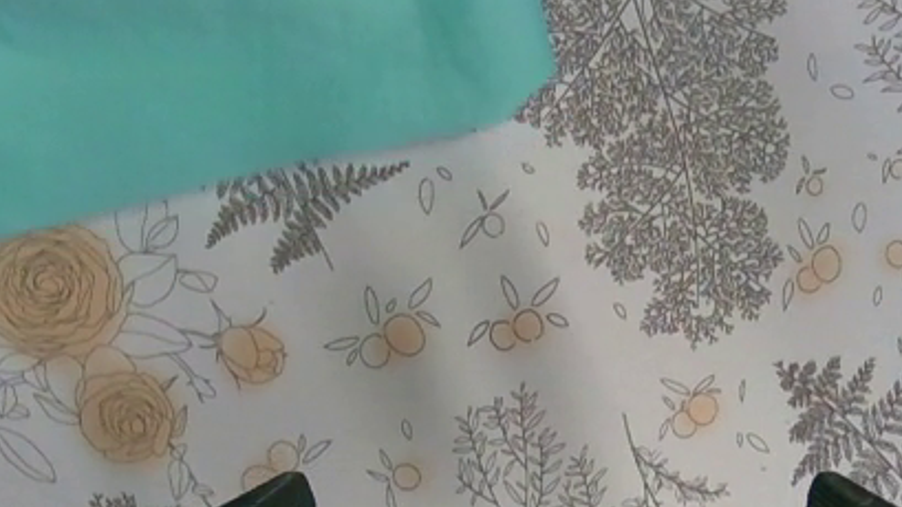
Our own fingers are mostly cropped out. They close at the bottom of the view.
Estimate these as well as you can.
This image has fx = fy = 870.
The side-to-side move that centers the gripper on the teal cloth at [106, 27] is 112 millimetres to the left.
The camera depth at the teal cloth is 211 millimetres.
